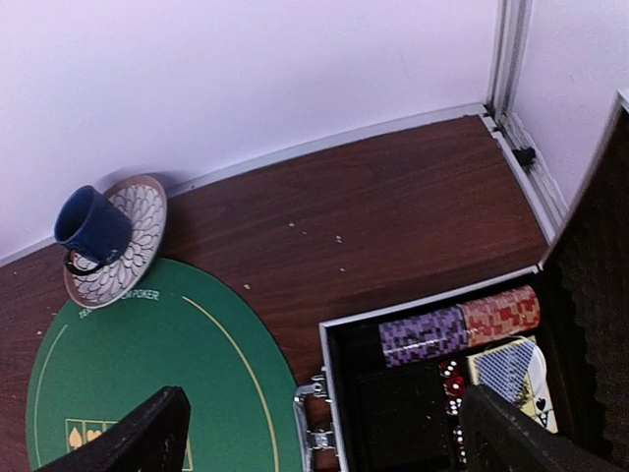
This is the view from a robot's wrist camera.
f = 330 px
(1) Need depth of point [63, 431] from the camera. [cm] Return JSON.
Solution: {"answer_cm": 31.7}
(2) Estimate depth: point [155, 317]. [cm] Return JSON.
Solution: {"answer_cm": 36.4}
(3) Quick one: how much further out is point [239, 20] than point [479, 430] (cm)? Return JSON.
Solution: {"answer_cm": 19.7}
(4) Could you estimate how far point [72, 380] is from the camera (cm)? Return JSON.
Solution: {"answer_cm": 35.2}
